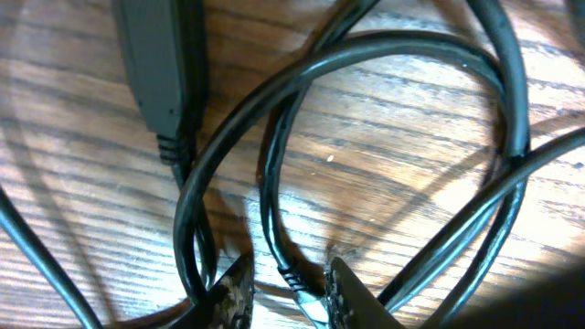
Input: For this image, is point 79,29 less than 1 in away from the camera?
[a] No [b] Yes
Output: [a]
Input: How far is point 359,230 from where the picture was taken?
[a] 7 in [b] 4 in
Output: [b]
Input: I'd like to know the distance between point 88,168 and point 359,230.
[a] 3 in [b] 9 in [c] 5 in
Output: [a]
Input: From the camera's point of view, which is nearer: point 360,235 or point 286,123?
[a] point 286,123 [b] point 360,235
Output: [a]
Input: Taking 2.2 in as the threshold, is point 88,168 beyond it from the camera?
[a] No [b] Yes
Output: [b]
